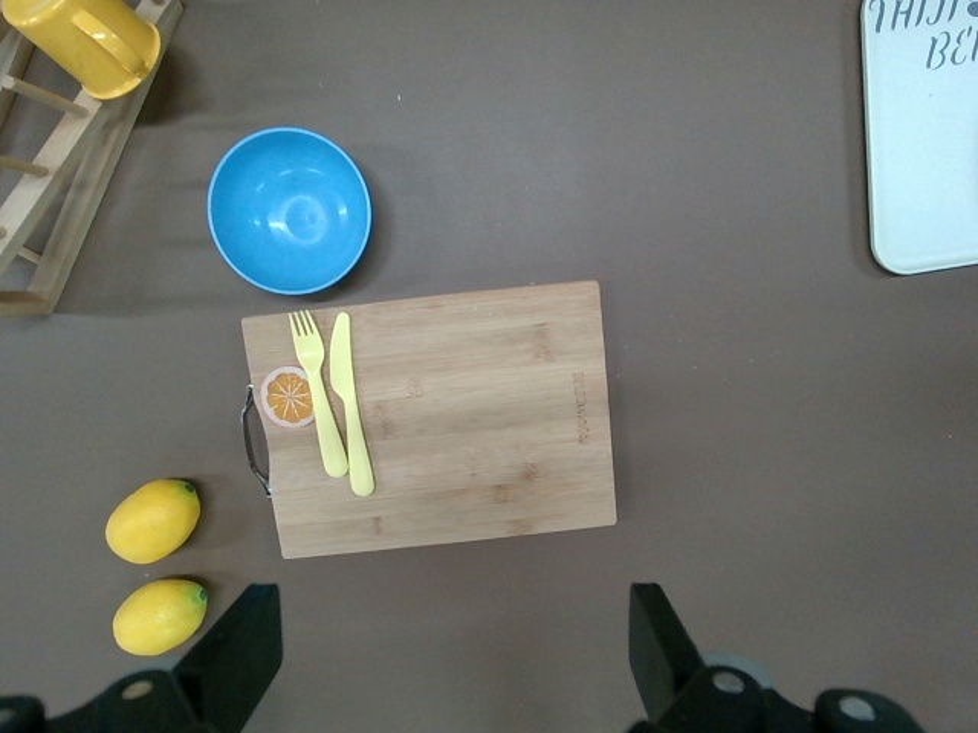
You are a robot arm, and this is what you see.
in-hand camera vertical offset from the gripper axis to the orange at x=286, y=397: Up: 0.6 cm
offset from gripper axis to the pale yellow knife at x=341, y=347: Left: 13.0 cm; up: 5.2 cm
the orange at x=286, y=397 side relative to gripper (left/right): Left
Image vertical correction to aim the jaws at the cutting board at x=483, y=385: Up
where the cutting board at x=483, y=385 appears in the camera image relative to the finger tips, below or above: Above
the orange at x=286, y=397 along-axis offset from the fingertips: 38.4 cm
